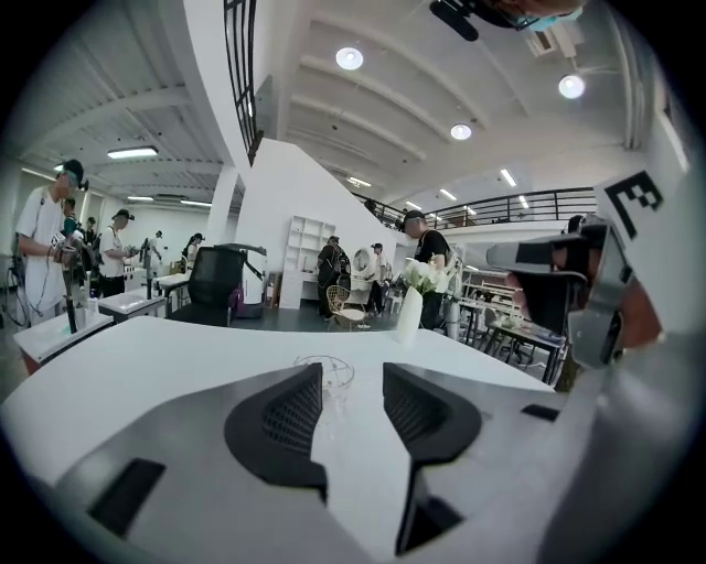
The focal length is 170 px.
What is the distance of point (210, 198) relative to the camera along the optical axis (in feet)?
13.425

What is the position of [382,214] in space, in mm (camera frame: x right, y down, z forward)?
(1300, -2956, 6839)

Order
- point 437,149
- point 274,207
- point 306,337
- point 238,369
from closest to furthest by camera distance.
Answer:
point 238,369 → point 306,337 → point 274,207 → point 437,149

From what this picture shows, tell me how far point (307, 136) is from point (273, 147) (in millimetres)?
3973

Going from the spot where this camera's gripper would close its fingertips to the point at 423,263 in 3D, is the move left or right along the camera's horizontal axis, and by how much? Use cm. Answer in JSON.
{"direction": "right", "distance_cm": 23.5}

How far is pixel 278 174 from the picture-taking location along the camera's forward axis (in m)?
3.340

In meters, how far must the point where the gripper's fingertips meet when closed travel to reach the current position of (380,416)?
0.256

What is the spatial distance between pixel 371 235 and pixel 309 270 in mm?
2027

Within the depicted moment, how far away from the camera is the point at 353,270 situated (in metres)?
4.468

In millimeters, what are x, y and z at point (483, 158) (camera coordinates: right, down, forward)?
(4616, -4383, 4117)

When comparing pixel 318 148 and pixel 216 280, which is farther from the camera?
pixel 318 148

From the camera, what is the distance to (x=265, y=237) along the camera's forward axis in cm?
343.2

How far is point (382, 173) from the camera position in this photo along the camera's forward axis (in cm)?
810.1

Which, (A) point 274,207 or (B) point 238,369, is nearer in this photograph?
(B) point 238,369

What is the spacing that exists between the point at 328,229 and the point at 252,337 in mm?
3777

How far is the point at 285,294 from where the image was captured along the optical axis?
127.94 inches

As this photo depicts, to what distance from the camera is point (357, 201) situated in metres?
4.227

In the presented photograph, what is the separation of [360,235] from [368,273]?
1.094 metres

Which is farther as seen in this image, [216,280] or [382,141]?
[382,141]

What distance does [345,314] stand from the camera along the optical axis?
1.902 metres

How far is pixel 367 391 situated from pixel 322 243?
3.825 meters

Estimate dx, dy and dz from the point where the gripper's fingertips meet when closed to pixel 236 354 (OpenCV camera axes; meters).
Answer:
(-0.299, 0.128, 0.243)

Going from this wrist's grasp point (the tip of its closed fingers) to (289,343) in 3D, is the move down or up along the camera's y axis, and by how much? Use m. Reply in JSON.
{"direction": "down", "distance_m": 0.133}

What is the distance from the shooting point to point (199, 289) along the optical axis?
1.194 m

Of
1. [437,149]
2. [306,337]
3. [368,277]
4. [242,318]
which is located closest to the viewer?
[306,337]

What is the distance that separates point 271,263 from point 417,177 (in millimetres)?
7728

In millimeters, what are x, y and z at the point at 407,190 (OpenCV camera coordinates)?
(2912, -4871, 7867)
